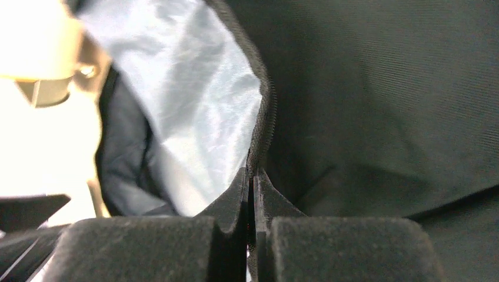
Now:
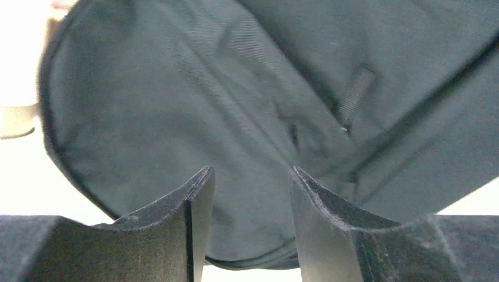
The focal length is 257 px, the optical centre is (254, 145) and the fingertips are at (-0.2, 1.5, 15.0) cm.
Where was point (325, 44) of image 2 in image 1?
[306, 135]
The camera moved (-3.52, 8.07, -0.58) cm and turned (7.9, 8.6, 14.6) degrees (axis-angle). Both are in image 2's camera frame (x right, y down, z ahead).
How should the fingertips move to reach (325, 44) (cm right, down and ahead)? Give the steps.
Same point in image 1: (306, 135)
Lens distortion: small
With the camera's turn undone = (306, 135) rotated by (-7.9, -8.6, -14.6) degrees = (267, 162)
Shift in y = 162 − 44 = 118 px
Pixels from centre = 162 − 145 = 17 px
Depth = (focal length × move down − pixels from centre × move ahead) / shift = (257 × 8.07 − 17 × (-0.58)) / 118 = (2073.99 − (-9.86)) / 118 = 2083.85 / 118 = 17.7 cm
Right of the camera = (x − centre x) × depth / focal length = (325 − 254) × 17.7 / 257 = 4.9 cm
Down from the camera = (y − centre y) × depth / focal length = (44 − 145) × 17.7 / 257 = -7.0 cm
Offset = (right, down, depth) − fingertips = (4.9, -7.0, 17.7) − (-0.2, 1.5, 15.0) = (5.1, -8.5, 2.7) cm
If I closed now, would that point be between the fingertips? no
